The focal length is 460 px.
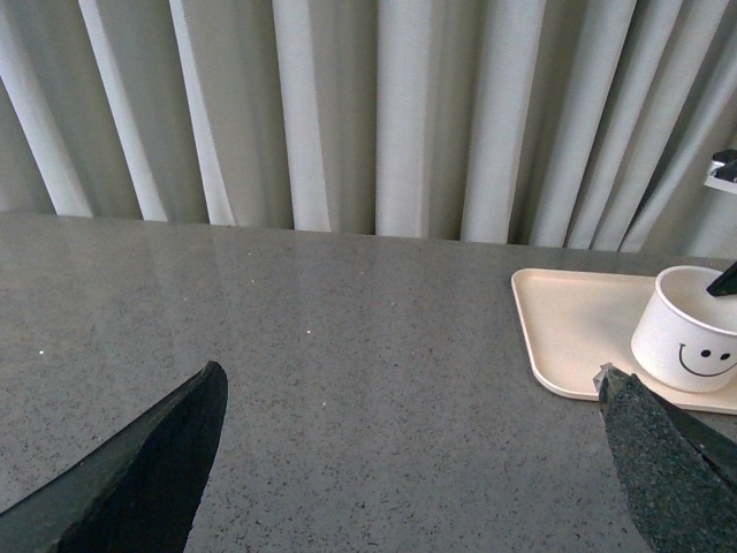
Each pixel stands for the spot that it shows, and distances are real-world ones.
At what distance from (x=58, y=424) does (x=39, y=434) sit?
0.014 metres

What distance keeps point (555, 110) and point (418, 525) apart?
533 millimetres

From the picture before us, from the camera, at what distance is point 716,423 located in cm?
39.5

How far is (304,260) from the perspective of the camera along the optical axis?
636 mm

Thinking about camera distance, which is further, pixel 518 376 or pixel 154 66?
pixel 154 66

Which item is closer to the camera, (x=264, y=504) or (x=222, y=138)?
(x=264, y=504)

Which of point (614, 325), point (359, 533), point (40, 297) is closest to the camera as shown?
point (359, 533)

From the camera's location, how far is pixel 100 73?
0.598 meters

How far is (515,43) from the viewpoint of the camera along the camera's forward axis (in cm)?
52.7

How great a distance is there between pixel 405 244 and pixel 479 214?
0.380 feet

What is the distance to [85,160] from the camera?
717 millimetres

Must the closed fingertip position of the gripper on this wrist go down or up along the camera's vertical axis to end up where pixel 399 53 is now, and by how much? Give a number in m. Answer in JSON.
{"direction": "up", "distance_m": 0.297}

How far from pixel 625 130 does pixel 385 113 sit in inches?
11.76

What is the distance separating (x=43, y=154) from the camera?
27.17 inches

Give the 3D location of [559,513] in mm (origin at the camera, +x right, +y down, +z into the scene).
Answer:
(136, 163, 324)

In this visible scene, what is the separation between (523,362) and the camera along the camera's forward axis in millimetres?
458

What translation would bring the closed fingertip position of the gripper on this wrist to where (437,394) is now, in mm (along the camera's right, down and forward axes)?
(54, 80, 318)

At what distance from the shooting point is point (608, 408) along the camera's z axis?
0.096m

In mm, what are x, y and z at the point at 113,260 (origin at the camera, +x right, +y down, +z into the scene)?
(-352, -32, 633)

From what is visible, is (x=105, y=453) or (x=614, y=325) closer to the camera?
(x=105, y=453)

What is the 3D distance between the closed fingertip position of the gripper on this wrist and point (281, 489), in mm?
277

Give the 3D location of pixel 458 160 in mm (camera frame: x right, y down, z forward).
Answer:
(130, -176, 656)

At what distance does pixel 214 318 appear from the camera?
1.696ft

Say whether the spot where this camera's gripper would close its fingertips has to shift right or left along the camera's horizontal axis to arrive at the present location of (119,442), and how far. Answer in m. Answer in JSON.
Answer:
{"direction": "left", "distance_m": 0.048}

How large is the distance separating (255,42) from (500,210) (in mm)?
404

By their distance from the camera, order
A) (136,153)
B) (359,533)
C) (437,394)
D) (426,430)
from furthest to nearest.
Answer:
1. (136,153)
2. (437,394)
3. (426,430)
4. (359,533)

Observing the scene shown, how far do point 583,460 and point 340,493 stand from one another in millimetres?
194
